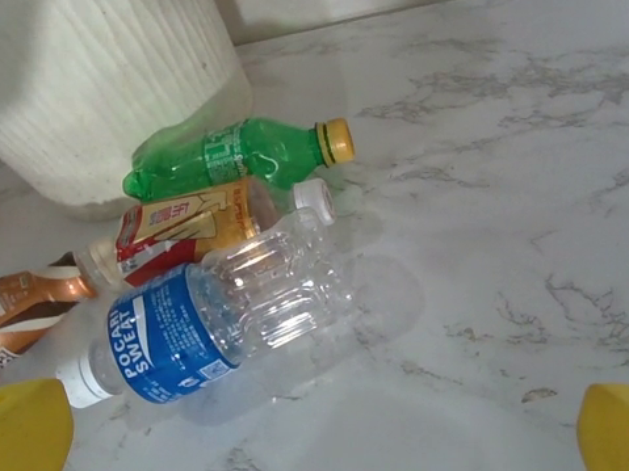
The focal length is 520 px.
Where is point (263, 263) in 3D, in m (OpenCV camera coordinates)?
(-0.025, 0.013, 0.253)

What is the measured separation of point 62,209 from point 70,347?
15.0 centimetres

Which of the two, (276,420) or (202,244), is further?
(202,244)

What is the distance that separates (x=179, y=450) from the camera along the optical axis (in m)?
0.272

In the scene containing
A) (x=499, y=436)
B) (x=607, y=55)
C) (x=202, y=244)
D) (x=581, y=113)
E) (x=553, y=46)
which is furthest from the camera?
(x=553, y=46)

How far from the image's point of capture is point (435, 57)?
16.94 inches

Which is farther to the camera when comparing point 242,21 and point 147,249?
point 242,21

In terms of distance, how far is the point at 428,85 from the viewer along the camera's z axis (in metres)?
0.407

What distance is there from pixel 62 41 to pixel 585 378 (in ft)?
1.151

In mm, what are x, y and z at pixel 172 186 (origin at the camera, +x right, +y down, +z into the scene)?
(-96, -33, 350)

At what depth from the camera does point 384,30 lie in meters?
0.493

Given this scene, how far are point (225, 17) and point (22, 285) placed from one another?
38.2 cm

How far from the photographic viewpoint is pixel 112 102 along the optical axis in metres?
0.364

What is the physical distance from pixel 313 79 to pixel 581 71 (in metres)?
0.229

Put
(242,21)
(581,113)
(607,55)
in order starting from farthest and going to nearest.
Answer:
(242,21) > (607,55) > (581,113)

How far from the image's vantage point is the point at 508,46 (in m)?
0.402

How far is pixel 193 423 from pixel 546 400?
17.6 cm

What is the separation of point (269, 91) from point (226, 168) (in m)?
0.182

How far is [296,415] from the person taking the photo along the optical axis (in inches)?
10.28

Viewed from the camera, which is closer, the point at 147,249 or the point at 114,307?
the point at 114,307

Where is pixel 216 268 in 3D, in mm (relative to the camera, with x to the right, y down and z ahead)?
(-48, 16, 256)

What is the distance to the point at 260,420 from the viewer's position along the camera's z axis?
0.873 ft

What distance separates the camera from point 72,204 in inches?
17.03
